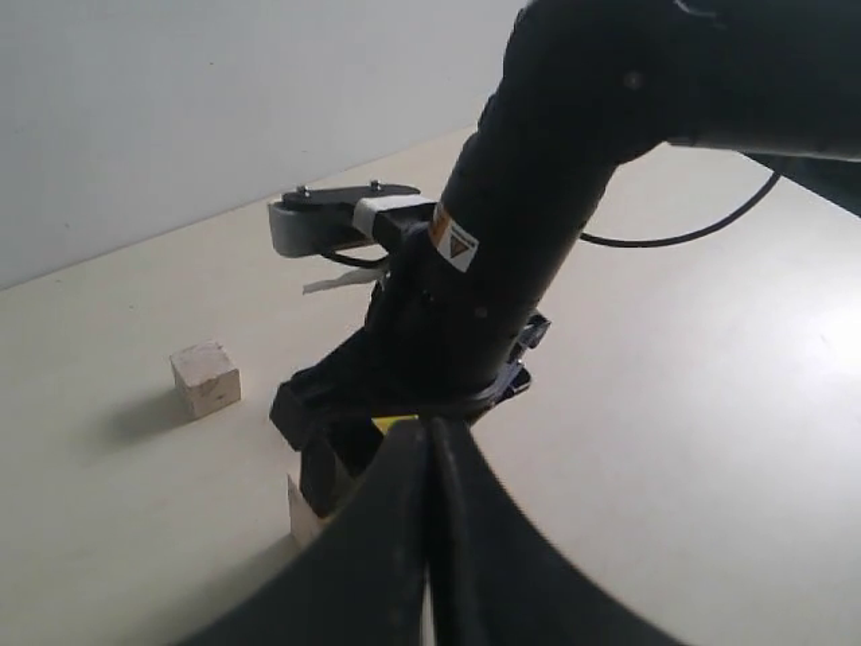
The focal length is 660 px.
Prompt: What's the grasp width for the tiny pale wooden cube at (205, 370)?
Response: That'd be about 1.9 in.

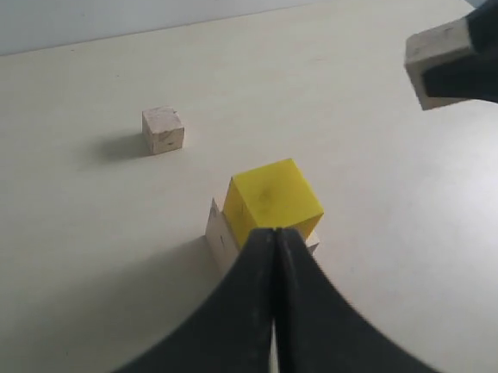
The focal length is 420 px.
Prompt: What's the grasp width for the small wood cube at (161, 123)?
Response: That'd be about 2.0 in.

